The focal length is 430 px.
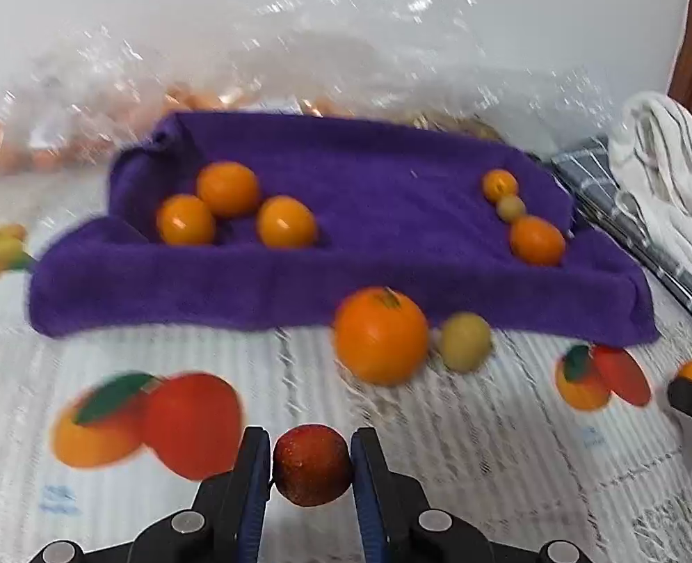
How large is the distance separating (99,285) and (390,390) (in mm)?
145

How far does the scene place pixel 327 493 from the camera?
104 mm

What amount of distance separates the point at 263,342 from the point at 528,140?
0.411 meters

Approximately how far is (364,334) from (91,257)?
129 mm

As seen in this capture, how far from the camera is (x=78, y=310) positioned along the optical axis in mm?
177

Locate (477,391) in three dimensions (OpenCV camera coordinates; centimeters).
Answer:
(6.5, 5.2, 19.7)

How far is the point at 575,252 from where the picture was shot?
0.300 m

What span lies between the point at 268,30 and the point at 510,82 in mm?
242

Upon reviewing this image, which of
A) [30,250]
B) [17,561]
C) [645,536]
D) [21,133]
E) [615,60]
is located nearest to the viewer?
[17,561]

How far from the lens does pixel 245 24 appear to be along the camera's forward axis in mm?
371

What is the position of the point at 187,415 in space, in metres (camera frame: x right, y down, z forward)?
(-0.065, 0.054, 0.160)

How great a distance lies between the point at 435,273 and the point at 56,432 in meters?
0.187

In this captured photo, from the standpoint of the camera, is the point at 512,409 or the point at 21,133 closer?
the point at 512,409

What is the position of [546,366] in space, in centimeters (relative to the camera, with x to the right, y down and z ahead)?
(11.3, 4.4, 21.7)

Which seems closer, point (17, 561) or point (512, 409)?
point (17, 561)

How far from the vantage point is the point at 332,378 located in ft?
0.619

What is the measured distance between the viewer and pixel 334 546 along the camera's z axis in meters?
0.129

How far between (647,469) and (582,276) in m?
0.117

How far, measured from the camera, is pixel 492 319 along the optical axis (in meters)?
0.226

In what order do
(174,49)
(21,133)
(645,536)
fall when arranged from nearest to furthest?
(645,536), (21,133), (174,49)

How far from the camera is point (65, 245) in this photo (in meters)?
0.175

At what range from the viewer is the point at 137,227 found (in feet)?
0.683
